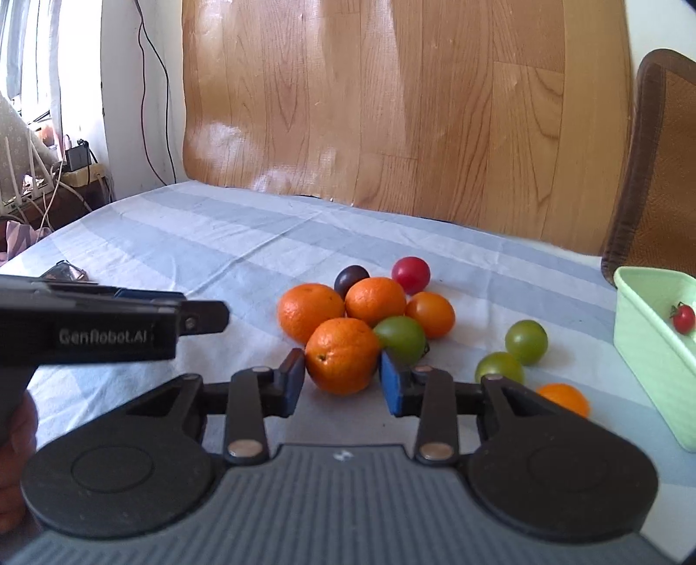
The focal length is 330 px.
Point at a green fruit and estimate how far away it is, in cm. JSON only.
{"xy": [400, 339], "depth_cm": 17.1}
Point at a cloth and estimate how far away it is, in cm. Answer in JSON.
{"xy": [173, 243], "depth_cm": 32.5}
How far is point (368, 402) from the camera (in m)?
0.160
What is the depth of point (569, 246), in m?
0.344
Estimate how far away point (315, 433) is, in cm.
14.3
